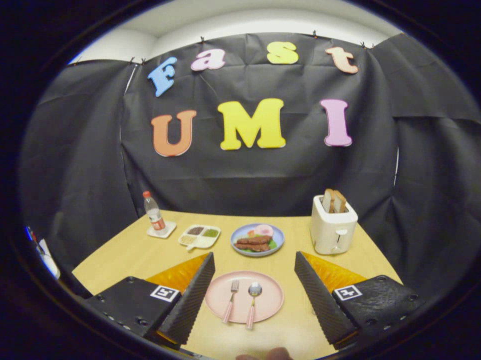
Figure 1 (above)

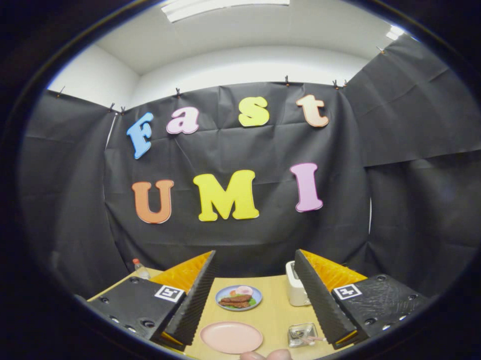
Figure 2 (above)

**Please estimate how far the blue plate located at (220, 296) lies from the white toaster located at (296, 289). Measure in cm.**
Approximately 34.8 centimeters

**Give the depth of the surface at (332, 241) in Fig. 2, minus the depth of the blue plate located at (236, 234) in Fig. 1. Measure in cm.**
18.4 centimeters

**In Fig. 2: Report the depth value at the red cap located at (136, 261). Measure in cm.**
Approximately 50.0 centimeters

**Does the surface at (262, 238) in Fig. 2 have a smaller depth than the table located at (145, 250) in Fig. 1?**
No

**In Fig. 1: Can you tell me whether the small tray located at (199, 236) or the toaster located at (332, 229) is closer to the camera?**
The toaster

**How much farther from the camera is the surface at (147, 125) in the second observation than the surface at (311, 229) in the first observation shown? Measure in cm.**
33.9 centimeters

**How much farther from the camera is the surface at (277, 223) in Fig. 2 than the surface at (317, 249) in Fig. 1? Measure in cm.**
36.0 centimeters

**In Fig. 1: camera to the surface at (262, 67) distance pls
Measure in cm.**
Approximately 67.2 centimeters

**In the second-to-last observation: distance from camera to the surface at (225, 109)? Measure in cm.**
Approximately 77.1 centimeters

